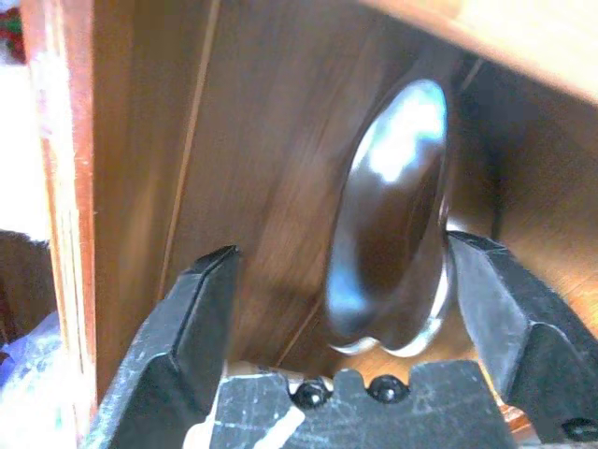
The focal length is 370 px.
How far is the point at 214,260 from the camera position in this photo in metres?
0.100

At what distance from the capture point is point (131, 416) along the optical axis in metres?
0.063

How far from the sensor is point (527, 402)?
0.077m

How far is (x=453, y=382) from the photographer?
0.209ft

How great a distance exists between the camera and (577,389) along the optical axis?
0.213 feet

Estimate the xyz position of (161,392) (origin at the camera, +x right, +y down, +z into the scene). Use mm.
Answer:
(-26, 32, 70)

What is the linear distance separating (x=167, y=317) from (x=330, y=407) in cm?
3.8

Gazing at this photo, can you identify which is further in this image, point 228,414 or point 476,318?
point 476,318

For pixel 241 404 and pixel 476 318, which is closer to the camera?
pixel 241 404

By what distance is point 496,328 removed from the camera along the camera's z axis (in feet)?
0.263

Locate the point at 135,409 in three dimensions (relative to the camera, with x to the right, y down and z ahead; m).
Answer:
(-0.029, 0.032, 0.063)

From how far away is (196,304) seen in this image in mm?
80

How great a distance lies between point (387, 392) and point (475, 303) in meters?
0.040

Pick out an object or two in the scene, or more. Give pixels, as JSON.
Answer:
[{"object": "shiny metal dish", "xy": [392, 253]}]

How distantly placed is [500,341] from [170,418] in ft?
0.234

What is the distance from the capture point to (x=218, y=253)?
108 mm
